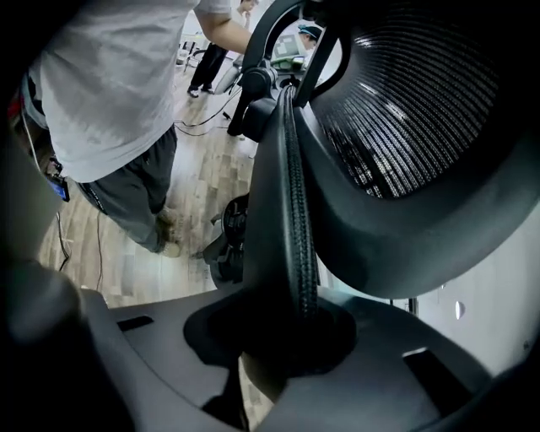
Distance between the spot at x=195, y=224 and the spot at x=229, y=192 please
Report lengths in m.
Going straight from the spot at x=195, y=224 to the spot at x=229, y=192 covers 0.47m.
Judge whether the spot at x=194, y=131 lies more than 0.6m away from the camera. Write 1 for yes and 0 for no.
1
does the spot at x=229, y=192 sit closer to the lens than the spot at x=195, y=185 does
Write 1 for yes and 0 for no.
0
Give me the depth of the spot at x=162, y=242. Report lengths in m.
The depth of the spot at x=162, y=242 is 0.79m.
Say the depth of the spot at x=220, y=169. Report lengths in m.
In camera coordinates, the spot at x=220, y=169 has a depth of 1.31m.
Quick check: how far is the spot at x=228, y=110 from the spot at x=220, y=169, in m?
The distance separating the spot at x=228, y=110 and the spot at x=220, y=169 is roughly 1.43m.
Need depth of the spot at x=195, y=224 from the camera. Report lengths in m.
In this image, the depth of the spot at x=195, y=224 is roughly 0.99m.
Estimate depth: the spot at x=228, y=110. Report lengths in m.
Along the camera's viewing axis, the spot at x=228, y=110 is 1.78m out.
